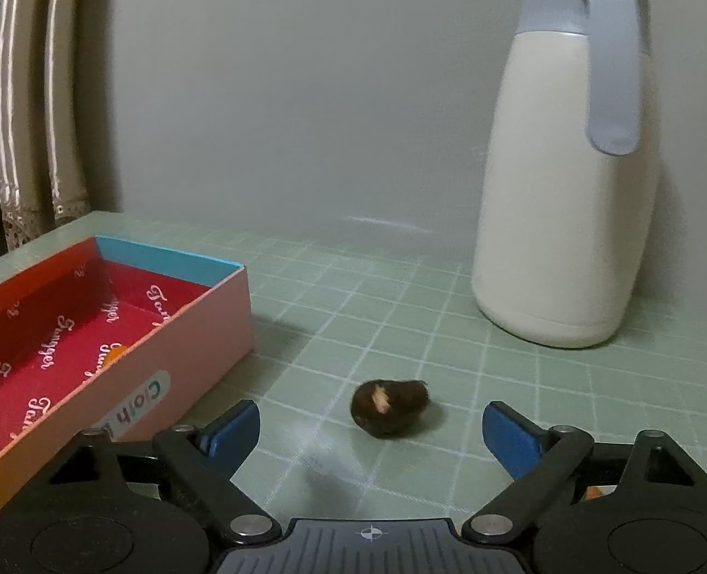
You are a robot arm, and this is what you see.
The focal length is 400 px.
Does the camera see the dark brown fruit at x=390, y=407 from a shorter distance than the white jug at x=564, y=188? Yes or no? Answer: Yes.
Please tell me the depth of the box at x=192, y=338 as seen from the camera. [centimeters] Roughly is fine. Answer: Maybe 20cm.
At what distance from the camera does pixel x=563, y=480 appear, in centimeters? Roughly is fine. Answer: Its depth is about 7cm.
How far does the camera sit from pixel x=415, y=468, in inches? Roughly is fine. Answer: 7in from the camera.
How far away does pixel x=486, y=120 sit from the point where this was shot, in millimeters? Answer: 364mm.
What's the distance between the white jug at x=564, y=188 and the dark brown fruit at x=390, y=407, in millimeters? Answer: Approximately 161mm.
